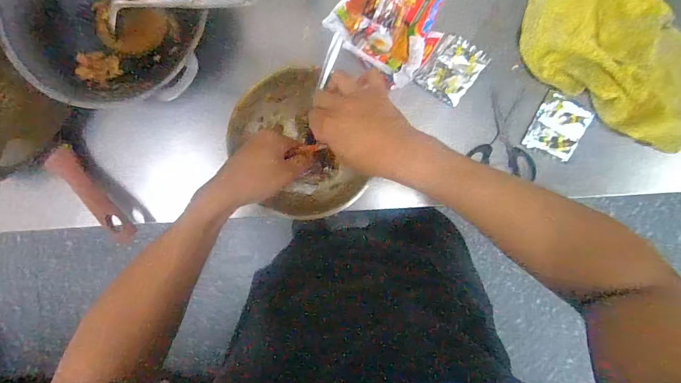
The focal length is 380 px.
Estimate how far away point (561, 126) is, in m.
0.521
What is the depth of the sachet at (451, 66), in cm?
54.2
